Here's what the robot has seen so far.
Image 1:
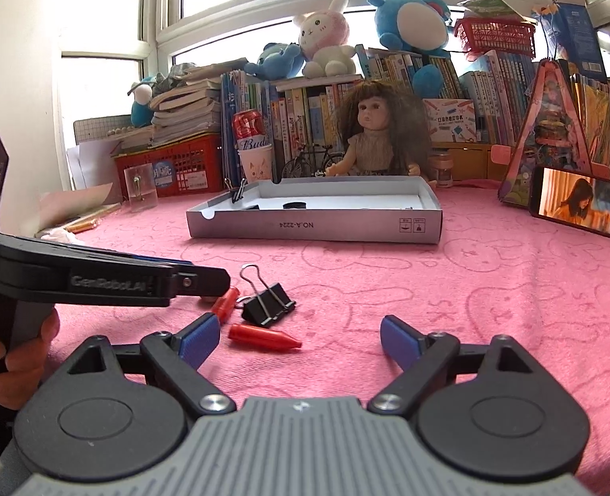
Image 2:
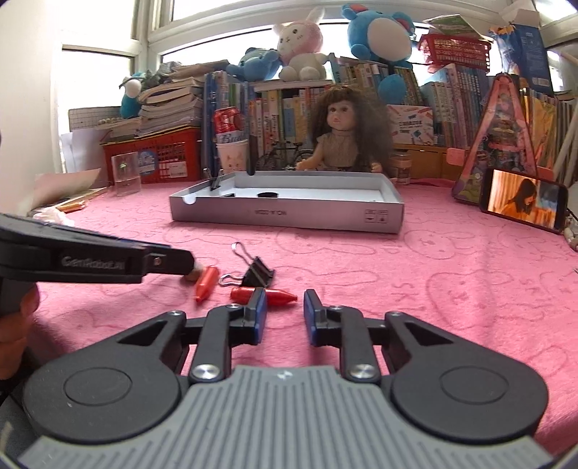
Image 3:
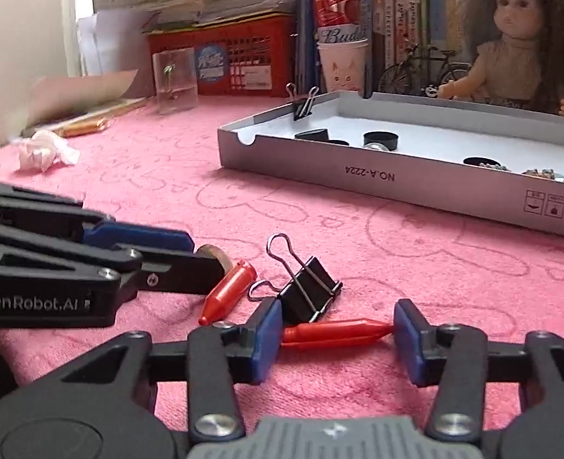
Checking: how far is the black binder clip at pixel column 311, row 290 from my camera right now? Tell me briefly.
Somewhere near 18.4 cm.

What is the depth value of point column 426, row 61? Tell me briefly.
Its depth is about 58.3 cm.

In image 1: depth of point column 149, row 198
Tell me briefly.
The depth is 62.3 cm.

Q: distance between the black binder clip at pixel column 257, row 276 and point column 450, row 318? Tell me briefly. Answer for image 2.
About 14.2 cm.

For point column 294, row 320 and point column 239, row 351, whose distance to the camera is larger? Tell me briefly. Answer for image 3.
The farther one is point column 294, row 320.

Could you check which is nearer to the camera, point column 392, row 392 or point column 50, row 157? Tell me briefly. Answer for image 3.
Point column 392, row 392, by the look of it.

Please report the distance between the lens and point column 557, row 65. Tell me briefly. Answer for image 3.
37.7 cm.

